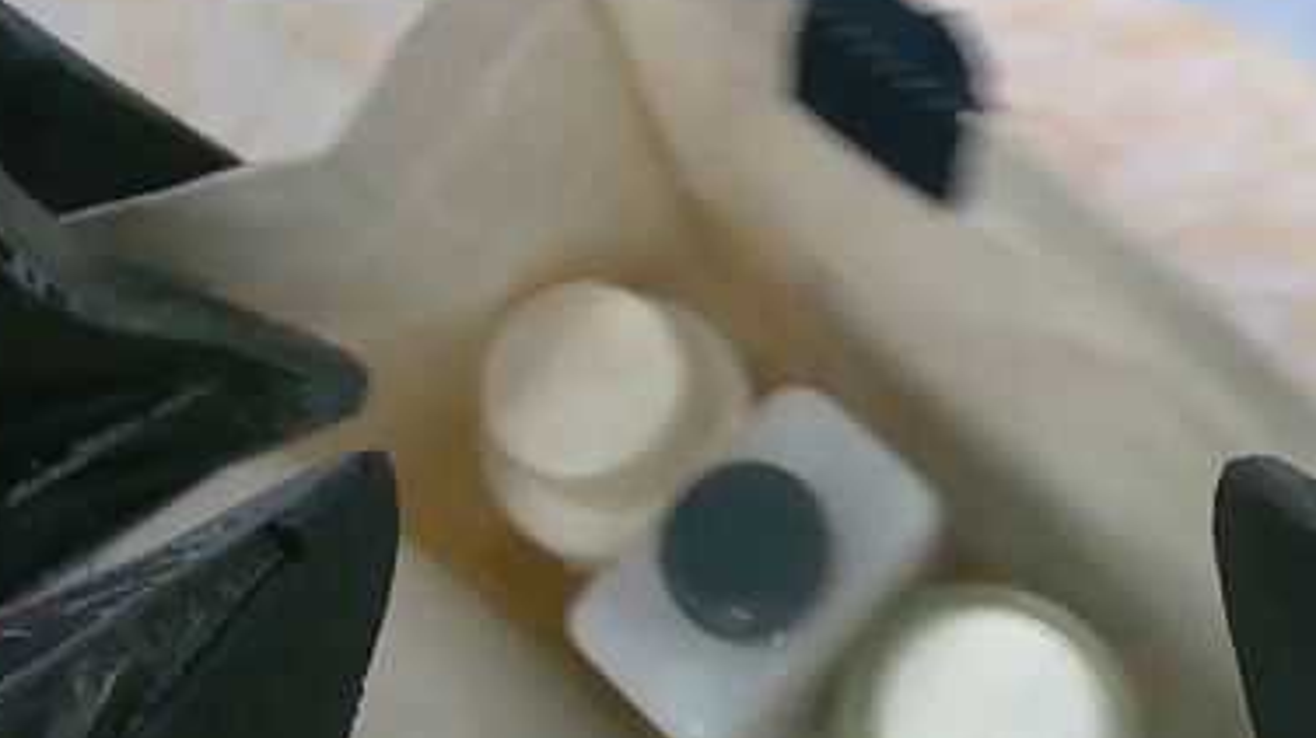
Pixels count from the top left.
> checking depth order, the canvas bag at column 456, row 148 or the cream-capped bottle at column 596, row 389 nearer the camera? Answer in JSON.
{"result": "canvas bag"}
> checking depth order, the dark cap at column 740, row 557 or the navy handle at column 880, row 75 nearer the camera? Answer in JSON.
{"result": "navy handle"}
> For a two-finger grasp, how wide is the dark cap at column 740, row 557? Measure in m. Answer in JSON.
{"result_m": 0.034}
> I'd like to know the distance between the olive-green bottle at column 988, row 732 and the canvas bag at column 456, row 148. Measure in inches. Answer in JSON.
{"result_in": 6.1}
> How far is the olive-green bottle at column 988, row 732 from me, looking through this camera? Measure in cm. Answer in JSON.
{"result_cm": 27.7}
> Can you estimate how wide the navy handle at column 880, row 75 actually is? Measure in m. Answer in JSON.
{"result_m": 0.036}
